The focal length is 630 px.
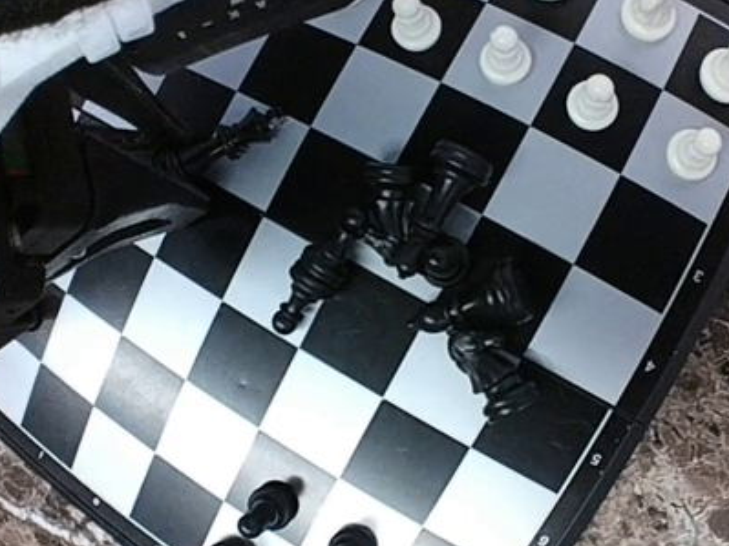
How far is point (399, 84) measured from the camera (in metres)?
0.195

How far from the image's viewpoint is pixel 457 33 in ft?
0.625

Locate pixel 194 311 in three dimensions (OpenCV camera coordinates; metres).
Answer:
(-0.059, 0.013, 0.211)

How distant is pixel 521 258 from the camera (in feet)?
0.606

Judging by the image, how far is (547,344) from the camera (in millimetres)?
182

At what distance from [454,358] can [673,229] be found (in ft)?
0.256

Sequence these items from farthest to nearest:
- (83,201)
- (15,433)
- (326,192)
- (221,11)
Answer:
1. (15,433)
2. (326,192)
3. (83,201)
4. (221,11)

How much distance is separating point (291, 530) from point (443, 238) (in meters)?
0.111

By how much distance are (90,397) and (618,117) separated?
0.692 ft

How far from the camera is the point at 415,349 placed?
192 mm

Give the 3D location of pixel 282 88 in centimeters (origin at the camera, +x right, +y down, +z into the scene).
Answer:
(-2.8, -6.2, 20.5)

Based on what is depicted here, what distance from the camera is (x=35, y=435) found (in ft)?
0.754

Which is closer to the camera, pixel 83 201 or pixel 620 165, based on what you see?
pixel 83 201

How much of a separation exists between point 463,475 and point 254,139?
0.419ft

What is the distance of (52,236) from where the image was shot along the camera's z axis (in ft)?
0.388

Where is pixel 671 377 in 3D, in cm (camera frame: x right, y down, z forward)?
(9.3, 3.2, 17.3)

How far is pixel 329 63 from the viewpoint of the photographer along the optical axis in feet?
0.659

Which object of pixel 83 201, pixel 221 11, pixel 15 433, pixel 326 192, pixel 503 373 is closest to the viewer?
pixel 221 11

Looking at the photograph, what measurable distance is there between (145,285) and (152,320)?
0.013 m

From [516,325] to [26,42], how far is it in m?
0.139

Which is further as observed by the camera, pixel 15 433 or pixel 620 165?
pixel 15 433

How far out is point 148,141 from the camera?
7.37 inches
